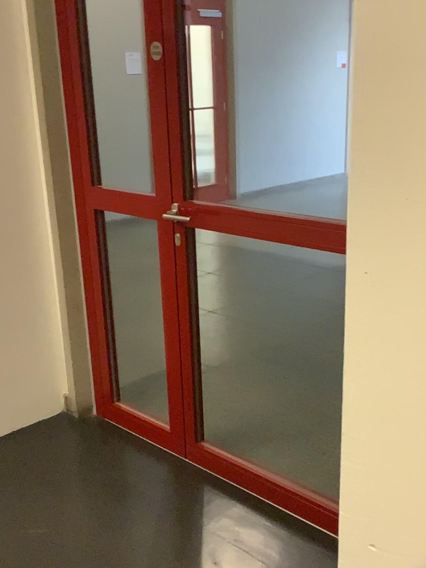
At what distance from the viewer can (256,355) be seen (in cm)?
399

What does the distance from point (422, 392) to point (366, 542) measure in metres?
0.40

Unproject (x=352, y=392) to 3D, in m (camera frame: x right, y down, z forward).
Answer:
(0.29, 0.22, 1.44)

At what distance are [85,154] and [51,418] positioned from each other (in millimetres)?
1251

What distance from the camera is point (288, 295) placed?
495cm

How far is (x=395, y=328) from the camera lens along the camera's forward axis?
4.37 ft

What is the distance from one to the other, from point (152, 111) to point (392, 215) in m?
1.55

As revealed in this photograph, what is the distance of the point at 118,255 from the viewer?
3565 mm

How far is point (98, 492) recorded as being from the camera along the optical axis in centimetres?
273

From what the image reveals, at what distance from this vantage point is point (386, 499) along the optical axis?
4.73ft

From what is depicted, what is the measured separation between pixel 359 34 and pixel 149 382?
2677 millimetres

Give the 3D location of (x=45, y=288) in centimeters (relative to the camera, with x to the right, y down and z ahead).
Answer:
(-76, 2, 323)

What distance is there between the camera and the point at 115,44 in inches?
134

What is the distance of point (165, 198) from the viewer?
2.63 meters

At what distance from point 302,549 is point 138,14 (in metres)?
2.35

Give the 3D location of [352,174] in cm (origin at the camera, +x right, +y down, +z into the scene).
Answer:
(27, -21, 136)

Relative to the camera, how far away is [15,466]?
294 centimetres

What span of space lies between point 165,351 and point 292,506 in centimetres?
76
